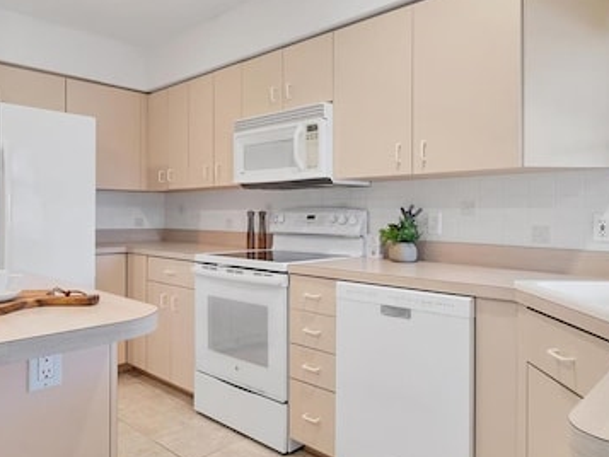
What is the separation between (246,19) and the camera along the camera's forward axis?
2.97m

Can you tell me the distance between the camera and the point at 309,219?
290 cm

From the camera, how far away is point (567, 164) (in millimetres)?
1831

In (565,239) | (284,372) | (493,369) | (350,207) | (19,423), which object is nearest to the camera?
(19,423)

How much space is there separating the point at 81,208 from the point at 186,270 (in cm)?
73

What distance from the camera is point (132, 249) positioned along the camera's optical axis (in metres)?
3.48

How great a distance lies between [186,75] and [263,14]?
0.88m

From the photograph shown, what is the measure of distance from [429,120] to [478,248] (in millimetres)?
669

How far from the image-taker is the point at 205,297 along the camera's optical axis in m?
2.78

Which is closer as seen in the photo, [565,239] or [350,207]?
[565,239]

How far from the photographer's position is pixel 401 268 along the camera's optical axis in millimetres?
2136

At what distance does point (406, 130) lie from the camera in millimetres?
2176

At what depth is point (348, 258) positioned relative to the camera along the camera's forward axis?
255cm

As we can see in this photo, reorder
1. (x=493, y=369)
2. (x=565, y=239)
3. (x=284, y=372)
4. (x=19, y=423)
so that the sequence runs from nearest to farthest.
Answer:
(x=19, y=423) → (x=493, y=369) → (x=565, y=239) → (x=284, y=372)

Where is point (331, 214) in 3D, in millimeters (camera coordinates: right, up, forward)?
(167, 87, 2781)

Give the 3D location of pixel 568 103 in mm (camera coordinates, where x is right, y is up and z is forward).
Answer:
(1052, 498, 1820)

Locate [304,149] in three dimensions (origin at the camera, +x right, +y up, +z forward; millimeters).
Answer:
(7, 428, 2557)

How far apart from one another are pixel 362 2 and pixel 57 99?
2.30 m

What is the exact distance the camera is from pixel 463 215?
233cm

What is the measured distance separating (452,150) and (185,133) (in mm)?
2154

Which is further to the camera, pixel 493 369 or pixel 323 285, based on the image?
pixel 323 285

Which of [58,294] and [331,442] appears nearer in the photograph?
[58,294]

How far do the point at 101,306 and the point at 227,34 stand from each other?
2.36 metres
